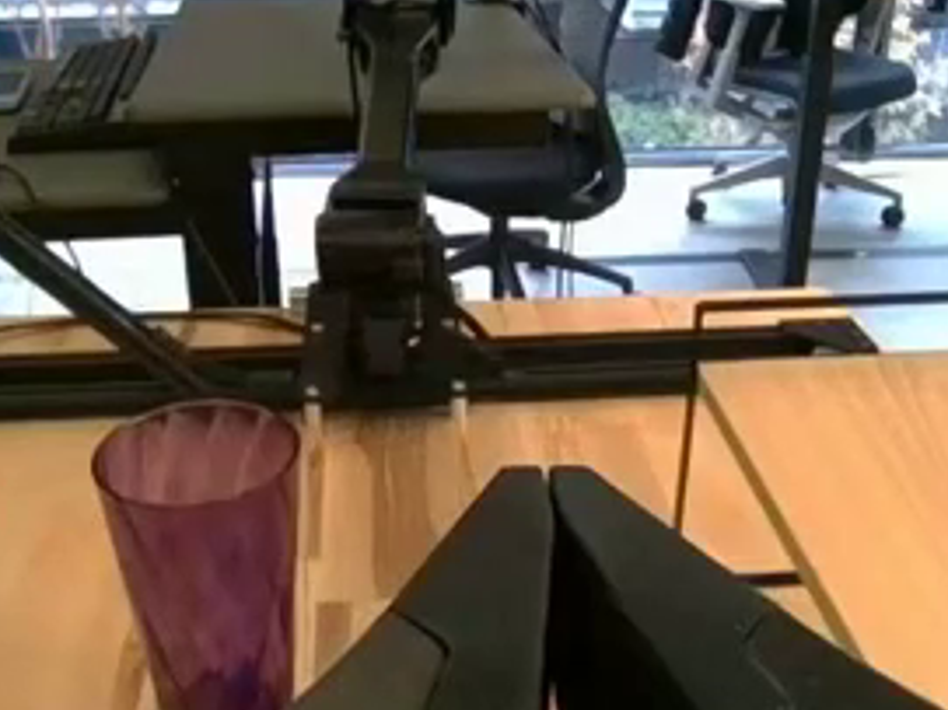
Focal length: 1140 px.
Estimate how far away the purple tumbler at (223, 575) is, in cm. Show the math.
Real size ≈ 7.2 cm
Opposite edges: (124, 575), (292, 575)
Size in the image = 292 - 124 = 168 px
Depth = focal length × real size / size in the image = 1140 × 7.2 / 168 = 48.9 cm
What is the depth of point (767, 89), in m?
3.280
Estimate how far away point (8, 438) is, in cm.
80.2
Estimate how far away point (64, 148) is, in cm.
119.1
